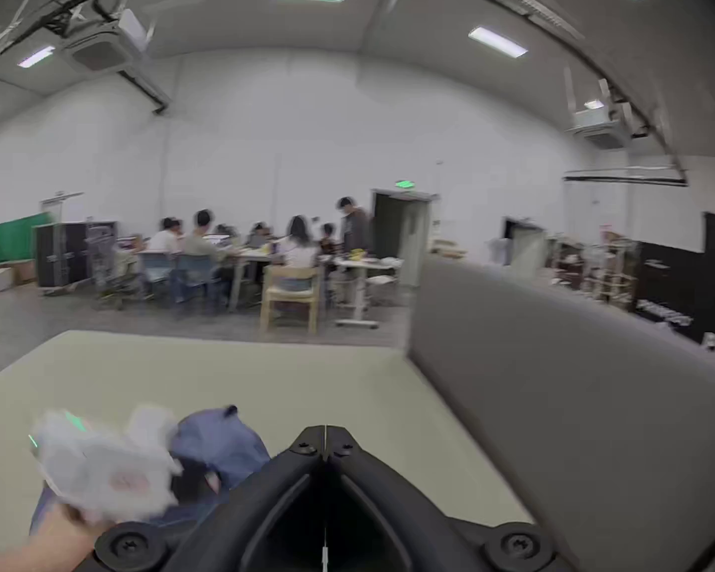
Which one's nearer, the spot at (293, 295) or the spot at (408, 260)?
Answer:
the spot at (293, 295)
How much more distant than the spot at (196, 335) is the spot at (233, 307), in m?
Answer:
approx. 0.93 m
What is the distance between the camera and the spot at (247, 167), in m?
Answer:
approx. 5.33 m
Checking: how far is the spot at (285, 135) from my camera right now, in m?
Answer:
approx. 5.38 m
Give me the range from the camera to the spot at (260, 388). Use m.
Answer:
approx. 0.94 m
How far from the spot at (247, 167) is the spot at (293, 295), in m?
Answer:
approx. 3.91 m
